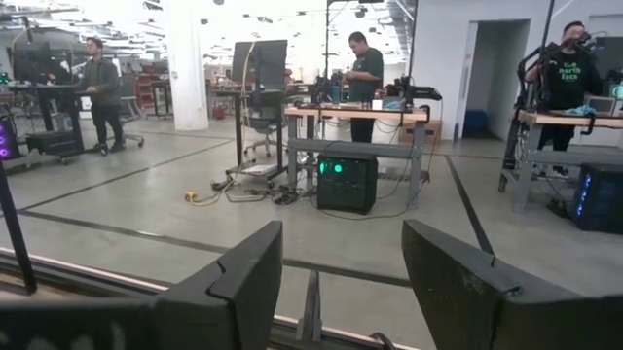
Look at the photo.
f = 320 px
I wonder if the spot at (275, 299) is further away from the camera than the spot at (80, 69). Answer: Nope.
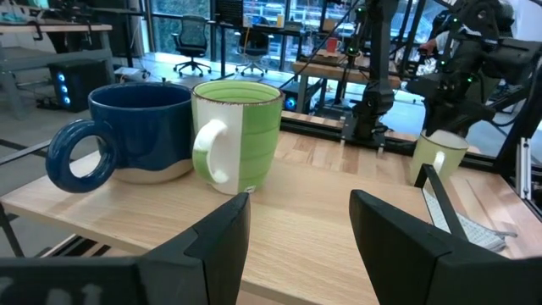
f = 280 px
I wonder if the spot at (245, 37) is further away from the camera than the spot at (57, 121). Answer: Yep.
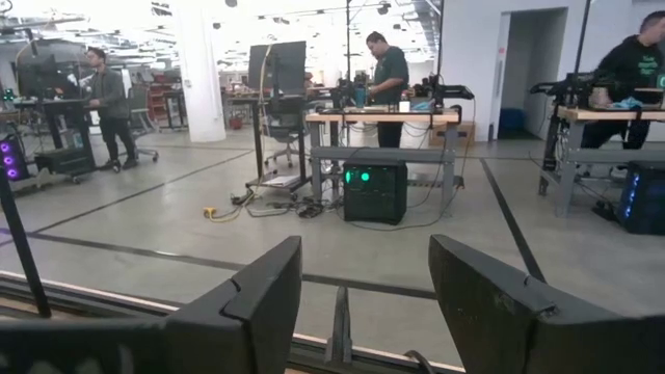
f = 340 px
I wonder if the spot at (394, 306) is further away from the camera than the spot at (43, 19). Answer: Nope.
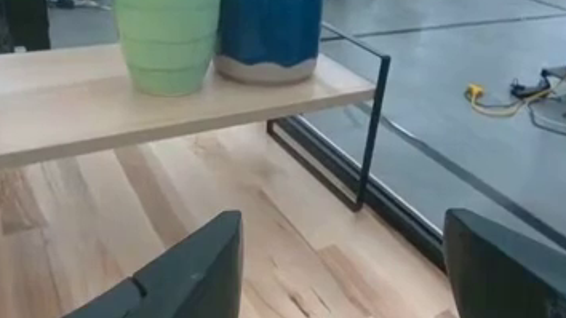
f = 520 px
I wonder if the spot at (8, 149) is further away from the camera than the spot at (547, 141). Answer: Nope.
